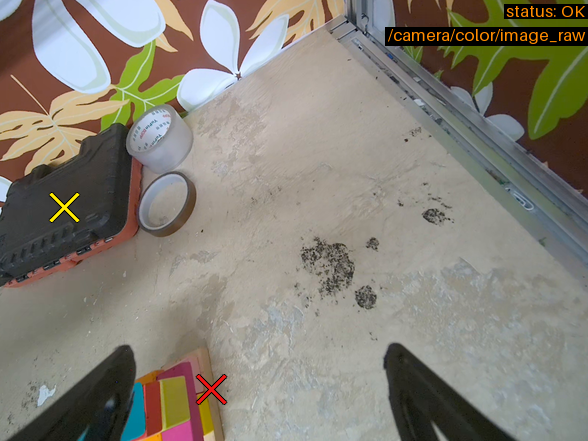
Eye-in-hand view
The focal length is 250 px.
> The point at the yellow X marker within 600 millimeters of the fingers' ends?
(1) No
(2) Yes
(2) Yes
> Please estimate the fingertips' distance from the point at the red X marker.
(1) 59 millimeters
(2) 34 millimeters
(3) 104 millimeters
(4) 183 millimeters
(4) 183 millimeters
